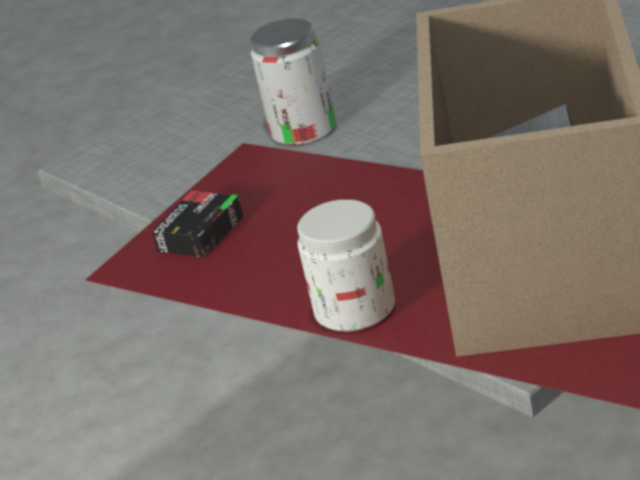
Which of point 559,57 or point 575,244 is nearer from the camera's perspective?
point 575,244

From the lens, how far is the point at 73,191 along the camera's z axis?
183.0 cm

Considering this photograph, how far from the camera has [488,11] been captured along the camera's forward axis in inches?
59.15

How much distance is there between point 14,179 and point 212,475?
132.7 centimetres

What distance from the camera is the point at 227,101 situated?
6.365 feet

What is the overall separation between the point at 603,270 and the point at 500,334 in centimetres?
11.5

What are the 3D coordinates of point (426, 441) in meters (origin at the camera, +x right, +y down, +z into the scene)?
(0.179, 0.339, 2.473)

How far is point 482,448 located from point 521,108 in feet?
3.27

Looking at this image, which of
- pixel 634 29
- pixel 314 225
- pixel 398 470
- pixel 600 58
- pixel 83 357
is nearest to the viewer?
pixel 314 225

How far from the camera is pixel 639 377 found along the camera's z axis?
1307mm

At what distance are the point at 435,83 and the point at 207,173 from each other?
417mm

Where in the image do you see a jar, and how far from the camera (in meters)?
[292,81], 1.746 meters

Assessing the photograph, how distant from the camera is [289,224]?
1643 mm

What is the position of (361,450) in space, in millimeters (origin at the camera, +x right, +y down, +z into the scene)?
(70, 356, 2485)

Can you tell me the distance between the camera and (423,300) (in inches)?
57.88

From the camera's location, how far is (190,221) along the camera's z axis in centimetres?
163.3

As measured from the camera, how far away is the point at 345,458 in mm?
2476

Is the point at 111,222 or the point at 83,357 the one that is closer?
the point at 83,357
